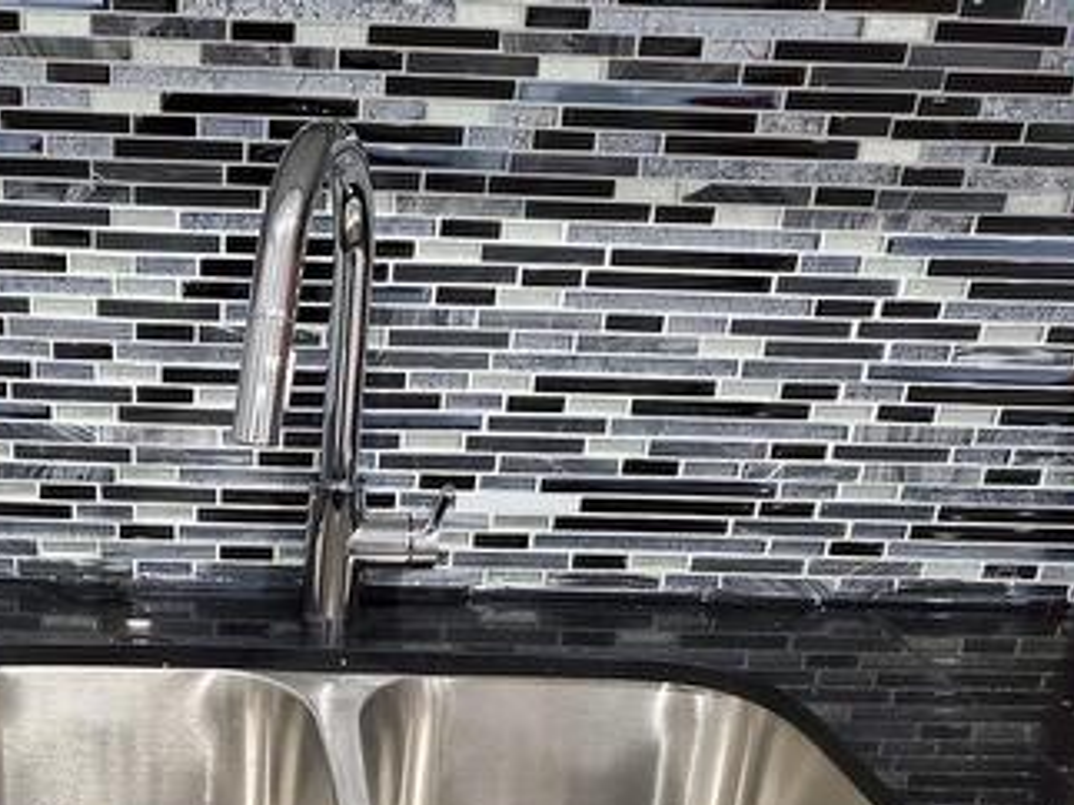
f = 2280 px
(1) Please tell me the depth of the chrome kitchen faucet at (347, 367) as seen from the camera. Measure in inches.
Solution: 66.6in, roughly.
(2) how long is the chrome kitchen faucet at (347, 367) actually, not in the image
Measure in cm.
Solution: 35.1cm or so.
